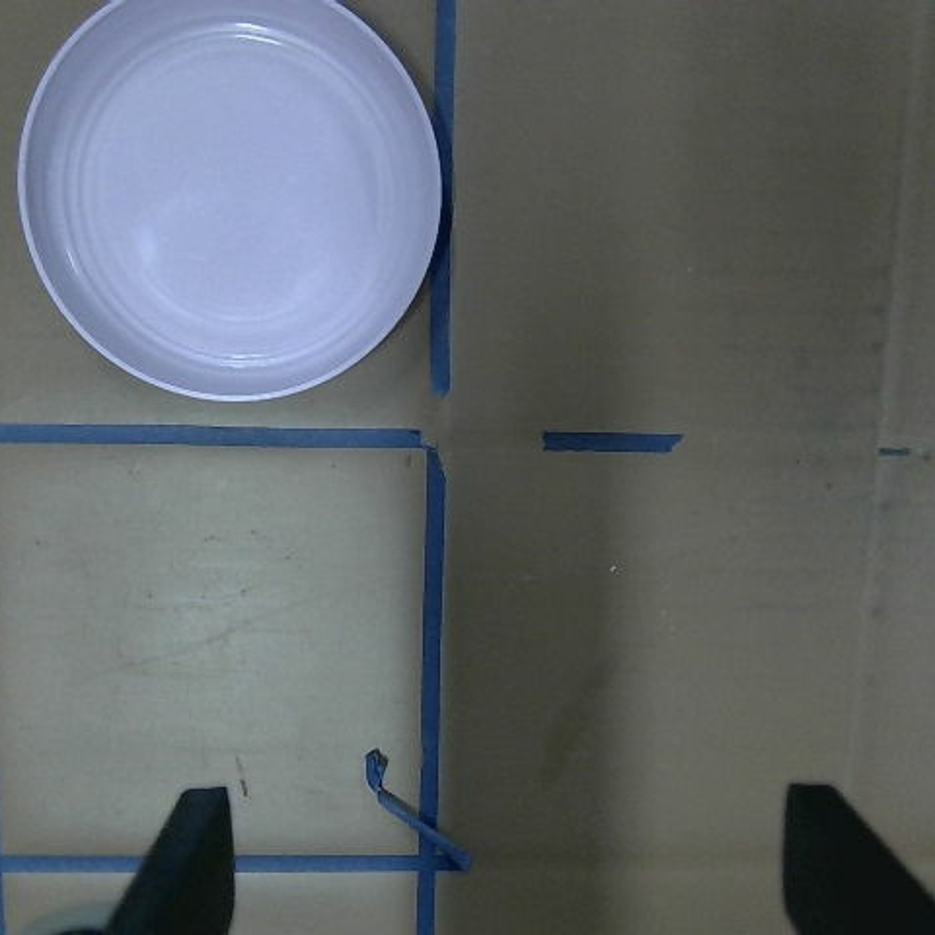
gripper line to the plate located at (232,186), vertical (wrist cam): Up: 168 millimeters
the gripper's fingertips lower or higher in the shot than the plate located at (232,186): Lower
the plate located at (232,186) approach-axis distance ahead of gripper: 308 millimeters
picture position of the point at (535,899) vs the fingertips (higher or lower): Lower
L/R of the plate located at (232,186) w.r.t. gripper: Left
